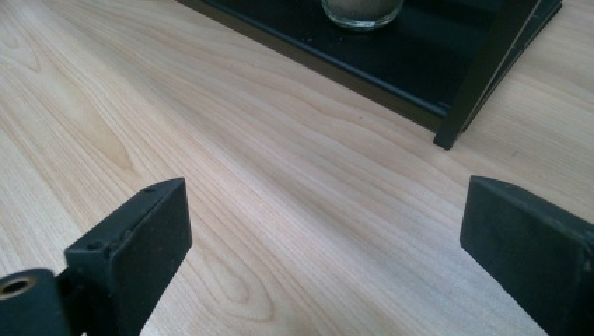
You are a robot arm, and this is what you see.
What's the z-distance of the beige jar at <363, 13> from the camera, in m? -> I'd say 0.205 m.
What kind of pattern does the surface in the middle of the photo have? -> It has a pale wood grain pattern with fine streaks and some long, curved loops.
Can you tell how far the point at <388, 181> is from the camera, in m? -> Around 0.166 m.
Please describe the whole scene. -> Two dark gripper fingers reach in from the lower left and right over a light wooden-looking surface. At the top, a black shelf or rack holds a clear glass container that is partly cut off by the edge of the photo. The surface between the fingers is empty.
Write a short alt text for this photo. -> A gripper's two dark fingers above a pale wood-patterned surface, with a glass container on a black shelf behind.
